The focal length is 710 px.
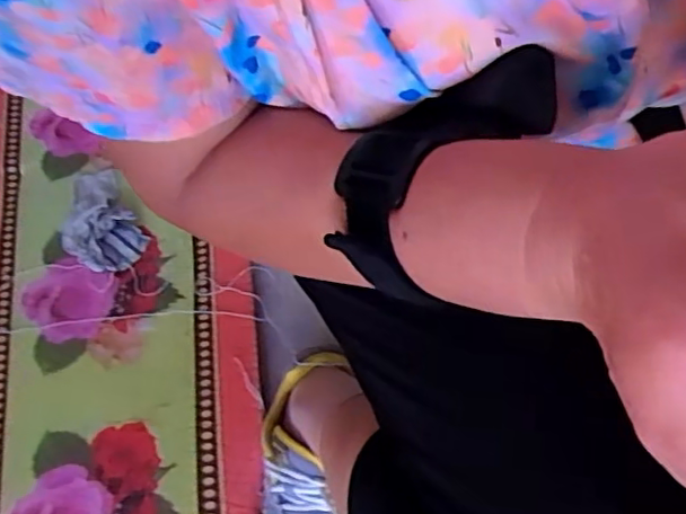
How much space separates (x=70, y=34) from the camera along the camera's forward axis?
25.3 centimetres

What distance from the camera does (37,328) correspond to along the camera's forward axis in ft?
2.312

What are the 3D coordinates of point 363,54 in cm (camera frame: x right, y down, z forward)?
(0.7, -7.2, 25.1)

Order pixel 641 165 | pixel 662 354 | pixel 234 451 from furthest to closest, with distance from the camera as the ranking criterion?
1. pixel 234 451
2. pixel 641 165
3. pixel 662 354

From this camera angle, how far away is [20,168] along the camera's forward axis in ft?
2.604

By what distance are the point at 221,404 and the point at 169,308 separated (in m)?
0.121

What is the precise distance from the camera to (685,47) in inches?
12.00

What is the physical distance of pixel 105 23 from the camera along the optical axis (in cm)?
25.2

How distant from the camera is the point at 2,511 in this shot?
24.93 inches

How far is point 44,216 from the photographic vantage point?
0.773 m

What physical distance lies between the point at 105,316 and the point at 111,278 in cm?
4.0

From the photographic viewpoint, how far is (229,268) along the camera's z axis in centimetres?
73.0

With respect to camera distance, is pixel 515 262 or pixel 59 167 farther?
pixel 59 167

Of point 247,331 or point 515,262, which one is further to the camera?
point 247,331

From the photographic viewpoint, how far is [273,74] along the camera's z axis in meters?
0.307

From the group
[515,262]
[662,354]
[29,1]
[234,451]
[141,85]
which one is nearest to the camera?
[662,354]

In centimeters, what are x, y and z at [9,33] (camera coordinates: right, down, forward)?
(-12.1, -8.1, 25.5)

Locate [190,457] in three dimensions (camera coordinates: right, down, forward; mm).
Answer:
(-136, 178, 627)

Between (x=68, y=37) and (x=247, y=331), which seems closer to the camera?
(x=68, y=37)

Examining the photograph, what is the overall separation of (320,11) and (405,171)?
0.062 m

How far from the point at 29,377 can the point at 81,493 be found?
0.125 meters

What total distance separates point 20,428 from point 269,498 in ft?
0.810

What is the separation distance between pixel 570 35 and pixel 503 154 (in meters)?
0.070
